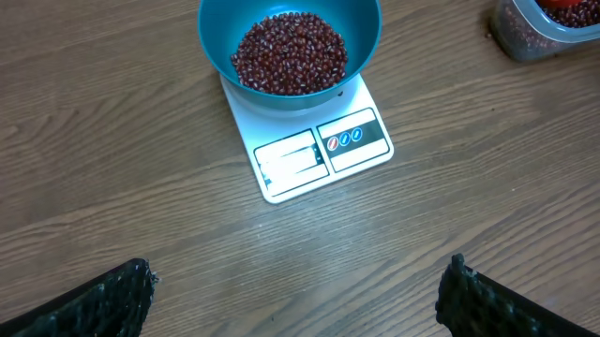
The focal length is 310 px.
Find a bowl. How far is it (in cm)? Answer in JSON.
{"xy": [228, 17], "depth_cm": 31.0}
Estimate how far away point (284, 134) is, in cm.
33.0
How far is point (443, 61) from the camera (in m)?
0.38
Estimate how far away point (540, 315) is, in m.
0.06
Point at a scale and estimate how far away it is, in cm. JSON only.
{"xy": [313, 145], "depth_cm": 33.0}
